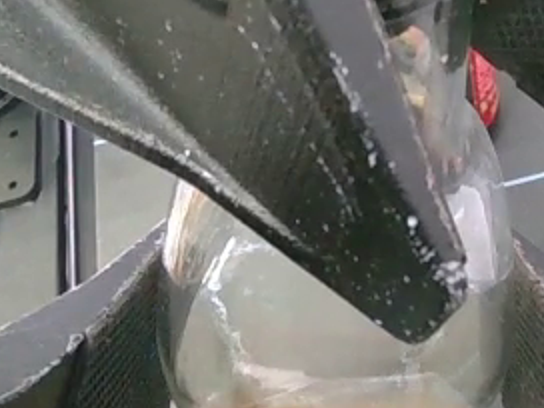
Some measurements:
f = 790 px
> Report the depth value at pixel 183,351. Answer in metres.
Maybe 0.119 metres.
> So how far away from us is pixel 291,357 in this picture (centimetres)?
Approximately 11.3 centimetres.
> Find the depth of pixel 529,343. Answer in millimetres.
Depth: 115 millimetres.
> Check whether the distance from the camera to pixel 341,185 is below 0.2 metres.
yes
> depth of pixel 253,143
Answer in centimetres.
I'd say 7.0 centimetres.
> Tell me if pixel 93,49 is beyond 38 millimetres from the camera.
yes
